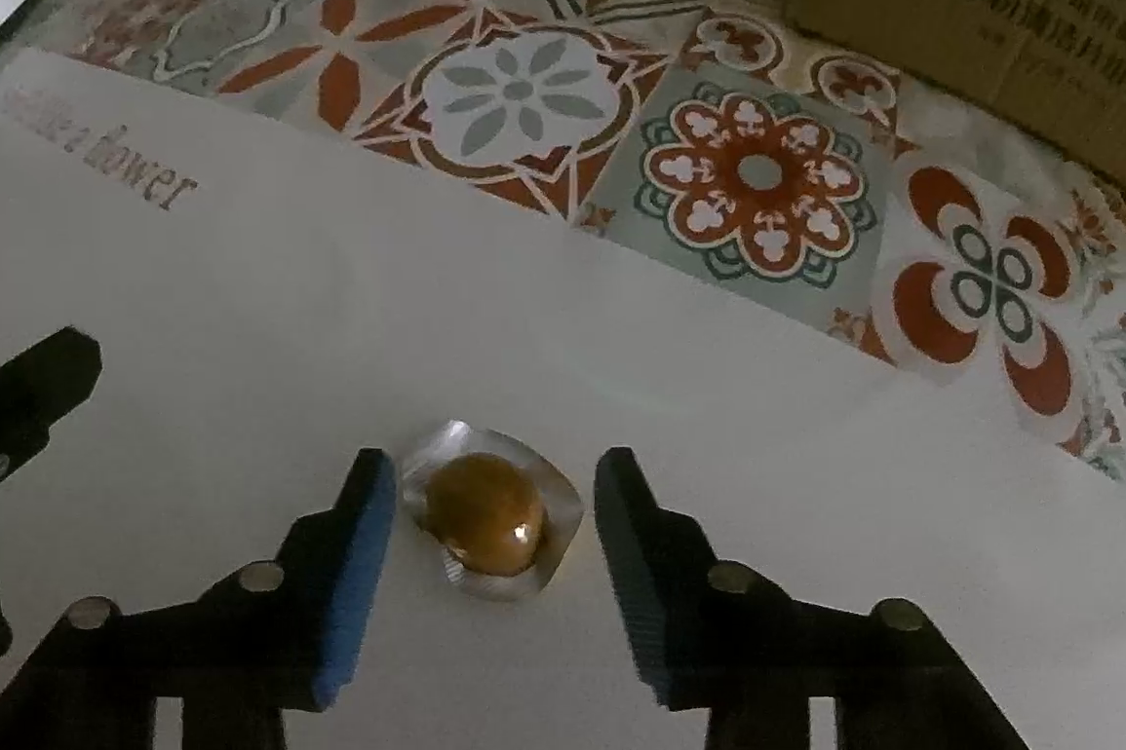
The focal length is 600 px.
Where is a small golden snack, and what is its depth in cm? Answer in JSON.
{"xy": [483, 504], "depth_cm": 12.1}
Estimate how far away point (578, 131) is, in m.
0.196
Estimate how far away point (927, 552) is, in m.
0.112
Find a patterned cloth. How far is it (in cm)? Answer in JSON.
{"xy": [580, 51], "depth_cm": 21.9}
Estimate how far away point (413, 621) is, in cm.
12.3
